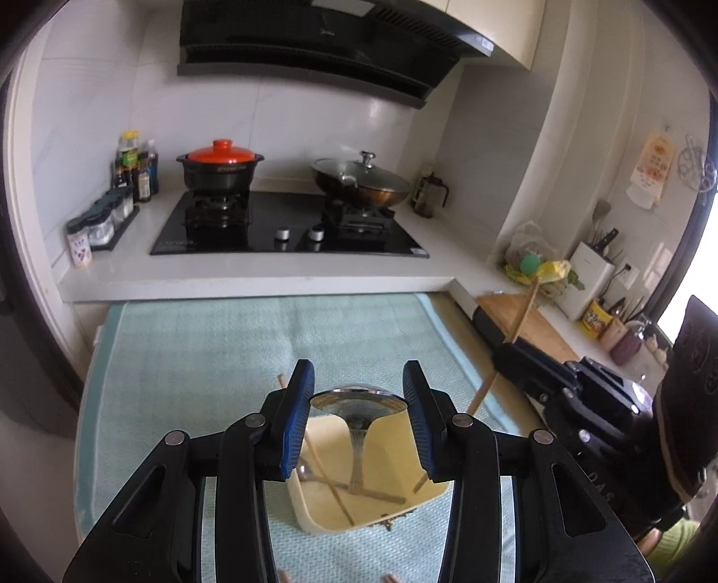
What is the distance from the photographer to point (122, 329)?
1.324ft

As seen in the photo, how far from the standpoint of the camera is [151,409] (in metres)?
0.321

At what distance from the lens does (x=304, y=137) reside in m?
0.905

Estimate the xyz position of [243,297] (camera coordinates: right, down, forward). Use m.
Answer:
(-0.244, 0.000, 0.564)

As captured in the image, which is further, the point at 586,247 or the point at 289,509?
the point at 586,247

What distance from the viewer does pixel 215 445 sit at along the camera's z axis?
0.067 meters

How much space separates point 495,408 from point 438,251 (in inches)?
21.17

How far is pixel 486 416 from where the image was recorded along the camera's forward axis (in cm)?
47.3

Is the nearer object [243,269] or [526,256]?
[243,269]

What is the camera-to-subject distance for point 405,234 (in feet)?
2.935

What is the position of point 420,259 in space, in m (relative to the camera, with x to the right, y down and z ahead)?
(0.184, -0.110, 0.787)

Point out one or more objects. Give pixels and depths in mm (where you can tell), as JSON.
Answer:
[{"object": "metal spoon", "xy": [359, 403], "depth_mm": 126}, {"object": "teal cloth", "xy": [202, 358], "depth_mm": 427}, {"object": "wooden cutting board", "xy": [534, 323], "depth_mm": 632}, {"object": "chopstick", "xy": [332, 488], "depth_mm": 316}, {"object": "red-lidded pot", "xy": [220, 167], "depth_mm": 577}, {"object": "cream utensil box", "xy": [314, 515]}]

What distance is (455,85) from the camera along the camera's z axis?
89.6 cm

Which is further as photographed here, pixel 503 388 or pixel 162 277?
pixel 503 388

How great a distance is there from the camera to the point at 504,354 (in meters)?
0.133

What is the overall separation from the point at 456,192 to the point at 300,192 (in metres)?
0.625

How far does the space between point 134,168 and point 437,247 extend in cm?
106.6

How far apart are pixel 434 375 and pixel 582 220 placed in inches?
29.79
